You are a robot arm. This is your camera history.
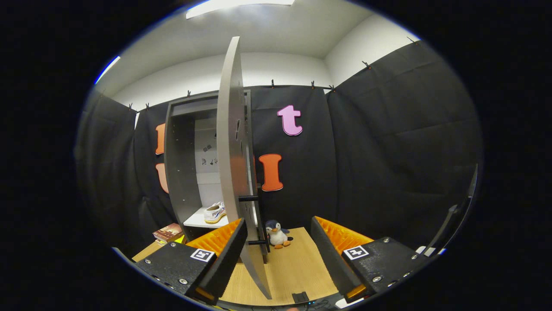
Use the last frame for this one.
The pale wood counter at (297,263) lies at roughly 53.3 cm from the camera.
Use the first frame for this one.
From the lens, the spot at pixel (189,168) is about 66.6 cm away.
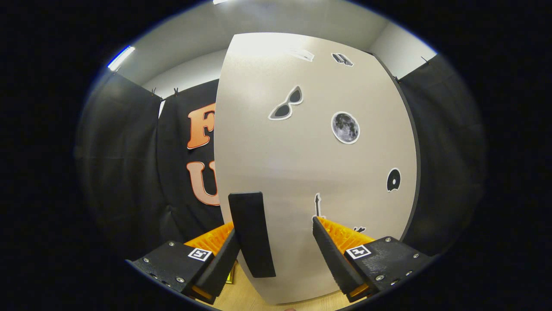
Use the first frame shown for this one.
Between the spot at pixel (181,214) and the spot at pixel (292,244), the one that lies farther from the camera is the spot at pixel (292,244).
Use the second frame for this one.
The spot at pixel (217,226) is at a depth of 73.3 cm.
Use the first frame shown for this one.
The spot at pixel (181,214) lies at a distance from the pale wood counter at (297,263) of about 63.3 cm.
